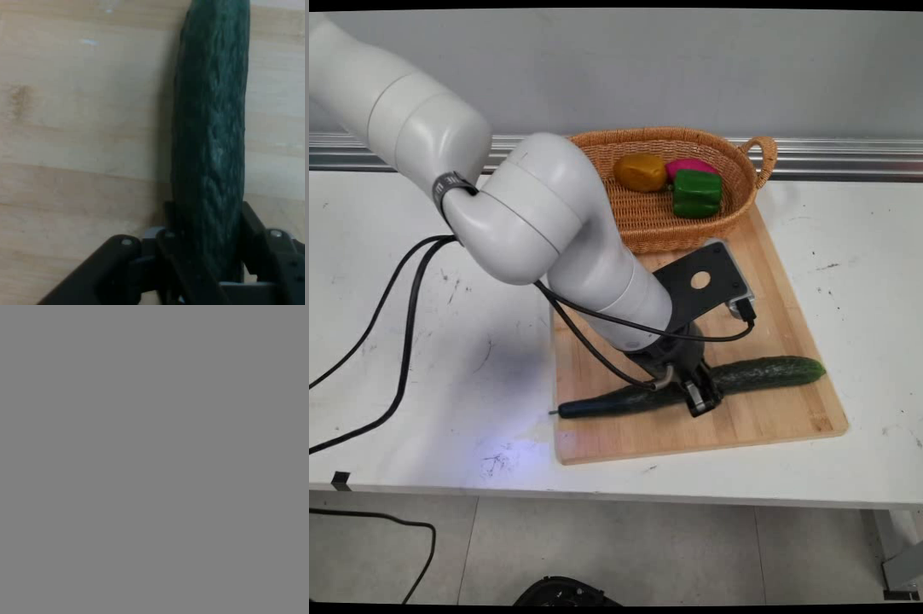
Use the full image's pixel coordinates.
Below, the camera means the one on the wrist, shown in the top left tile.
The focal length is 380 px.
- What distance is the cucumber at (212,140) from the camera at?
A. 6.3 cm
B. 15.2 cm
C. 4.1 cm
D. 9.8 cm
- B
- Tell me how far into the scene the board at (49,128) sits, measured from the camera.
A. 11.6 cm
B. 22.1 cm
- B
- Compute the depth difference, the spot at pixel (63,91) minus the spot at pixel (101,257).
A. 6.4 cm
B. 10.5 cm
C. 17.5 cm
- B
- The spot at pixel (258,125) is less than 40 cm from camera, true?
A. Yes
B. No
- A
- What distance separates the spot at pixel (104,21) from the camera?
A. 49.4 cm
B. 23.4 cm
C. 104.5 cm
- B
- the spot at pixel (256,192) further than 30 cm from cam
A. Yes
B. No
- B
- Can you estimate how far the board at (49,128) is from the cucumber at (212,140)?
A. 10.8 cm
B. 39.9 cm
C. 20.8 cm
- A
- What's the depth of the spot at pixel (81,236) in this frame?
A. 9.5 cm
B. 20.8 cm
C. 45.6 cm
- B
